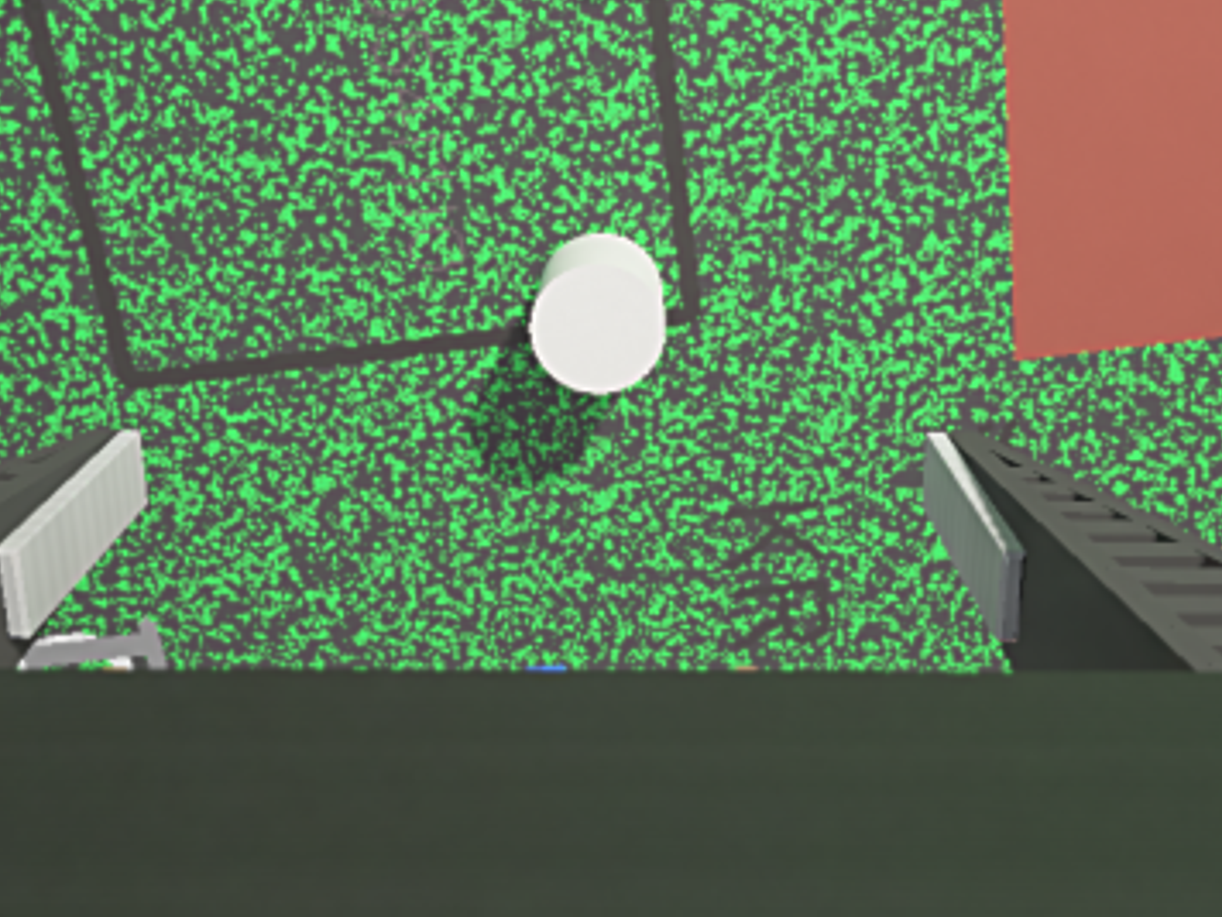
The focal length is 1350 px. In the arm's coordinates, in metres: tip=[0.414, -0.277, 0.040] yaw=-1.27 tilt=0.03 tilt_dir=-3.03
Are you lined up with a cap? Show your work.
Cap: at (598, 314)
Spot straight below the gripper: (563, 301)
Gap right in the image: about 0.006 m
Gap up in the image: about -0.002 m
Image right, in the arm's axes = (cos(yaw), sin(yaw)) = (cos(-1.27), sin(-1.27)) = (0.296, -0.955)
Image up, in the arm's axes = (-sin(yaw), cos(yaw)) = (0.955, 0.296)
Move = gap right * image right + gap up * image up = 0.006 * (0.296, -0.955) + (-0.002) * (0.955, 0.296) = (0.000, -0.006) m
New position = tip + move = (0.414, -0.277) + (0.000, -0.006) = (0.414, -0.283) m
Distance to move = sqrt(0.000^2 + (-0.006)^2) = 0.006 m
Lined up (within 0.02 m)? 0.006 < 0.02, so yes
